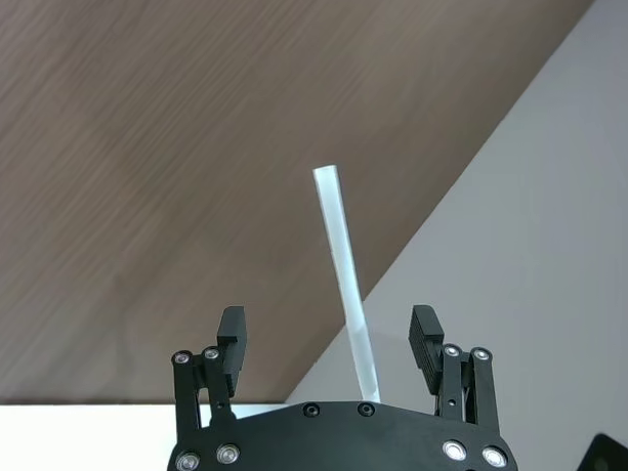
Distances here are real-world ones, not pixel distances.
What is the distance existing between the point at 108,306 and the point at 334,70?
30.8 cm

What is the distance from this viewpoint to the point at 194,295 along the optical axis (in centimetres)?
43.4

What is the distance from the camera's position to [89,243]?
31.0 cm

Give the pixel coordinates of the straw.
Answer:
(342,247)

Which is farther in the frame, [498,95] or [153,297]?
[498,95]

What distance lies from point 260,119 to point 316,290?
1.078 ft

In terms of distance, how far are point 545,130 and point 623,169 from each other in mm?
123

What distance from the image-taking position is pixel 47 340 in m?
0.330

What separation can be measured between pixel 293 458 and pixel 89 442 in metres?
0.342

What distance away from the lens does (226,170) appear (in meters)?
0.373

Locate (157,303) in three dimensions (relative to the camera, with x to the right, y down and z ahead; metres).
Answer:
(-0.156, 0.068, 0.400)

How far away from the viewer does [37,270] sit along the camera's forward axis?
11.49 inches

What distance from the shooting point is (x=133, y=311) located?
38.3cm

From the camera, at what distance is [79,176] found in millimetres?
278

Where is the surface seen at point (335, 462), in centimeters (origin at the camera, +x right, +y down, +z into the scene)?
(0.6, 6.1, 10.8)

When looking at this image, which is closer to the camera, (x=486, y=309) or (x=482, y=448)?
(x=482, y=448)

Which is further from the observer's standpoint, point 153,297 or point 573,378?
point 573,378

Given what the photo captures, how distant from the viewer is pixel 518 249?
0.608 m
